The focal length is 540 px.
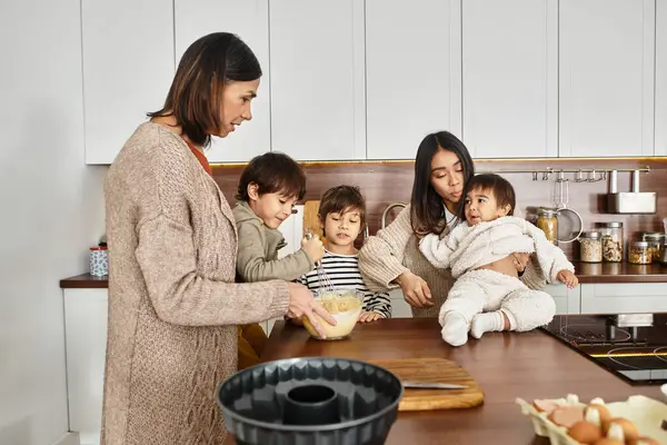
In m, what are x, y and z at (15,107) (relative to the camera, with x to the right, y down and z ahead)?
(-1.30, -0.47, 2.21)

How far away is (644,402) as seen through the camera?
726 millimetres

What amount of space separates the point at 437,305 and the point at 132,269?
1.13 meters

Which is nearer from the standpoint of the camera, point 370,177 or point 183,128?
point 183,128

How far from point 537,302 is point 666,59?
2235 millimetres

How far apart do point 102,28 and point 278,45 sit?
925mm

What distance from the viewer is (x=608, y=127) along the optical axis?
287 centimetres

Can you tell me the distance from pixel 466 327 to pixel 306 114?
188 cm

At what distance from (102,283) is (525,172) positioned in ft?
7.74

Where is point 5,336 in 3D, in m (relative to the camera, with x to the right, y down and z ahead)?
(-1.29, 0.45, 2.12)

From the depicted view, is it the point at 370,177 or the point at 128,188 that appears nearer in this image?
the point at 128,188

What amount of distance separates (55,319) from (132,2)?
5.43 feet

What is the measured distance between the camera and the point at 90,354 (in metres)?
2.62

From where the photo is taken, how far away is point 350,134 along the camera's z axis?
2.85 metres

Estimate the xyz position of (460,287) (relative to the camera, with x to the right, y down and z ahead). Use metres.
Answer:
(0.34, 0.18, 1.46)

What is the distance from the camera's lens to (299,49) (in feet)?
9.27

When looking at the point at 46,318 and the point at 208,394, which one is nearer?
the point at 208,394

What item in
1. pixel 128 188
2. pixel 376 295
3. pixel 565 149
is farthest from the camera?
pixel 565 149

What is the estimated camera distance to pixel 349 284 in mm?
2055

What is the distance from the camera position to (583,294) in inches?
102

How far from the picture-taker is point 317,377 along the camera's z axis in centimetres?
61

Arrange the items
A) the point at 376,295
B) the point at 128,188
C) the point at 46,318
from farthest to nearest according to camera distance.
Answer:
the point at 46,318 > the point at 376,295 > the point at 128,188

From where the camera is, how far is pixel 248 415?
1.81ft
